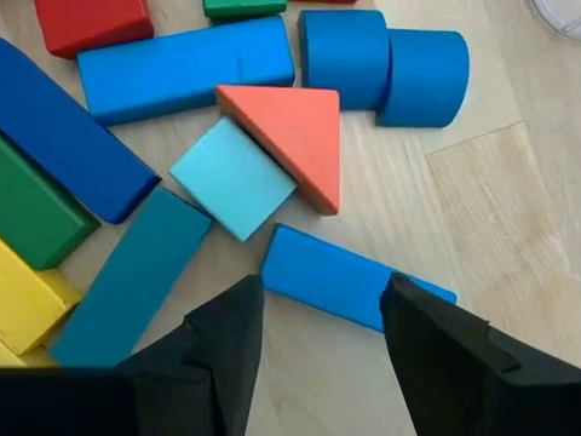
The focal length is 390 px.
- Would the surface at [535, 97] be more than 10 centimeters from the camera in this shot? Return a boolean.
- True
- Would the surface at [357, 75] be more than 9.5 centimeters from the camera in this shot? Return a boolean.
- True
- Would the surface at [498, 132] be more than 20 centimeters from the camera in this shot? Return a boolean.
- False
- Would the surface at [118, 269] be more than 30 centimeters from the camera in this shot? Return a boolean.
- False
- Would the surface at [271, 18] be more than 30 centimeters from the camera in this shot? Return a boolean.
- False
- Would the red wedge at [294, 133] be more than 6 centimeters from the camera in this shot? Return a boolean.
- True
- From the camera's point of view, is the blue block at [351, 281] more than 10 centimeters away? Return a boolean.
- True
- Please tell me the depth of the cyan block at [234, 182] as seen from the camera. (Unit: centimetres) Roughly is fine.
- I'd say 14 centimeters.
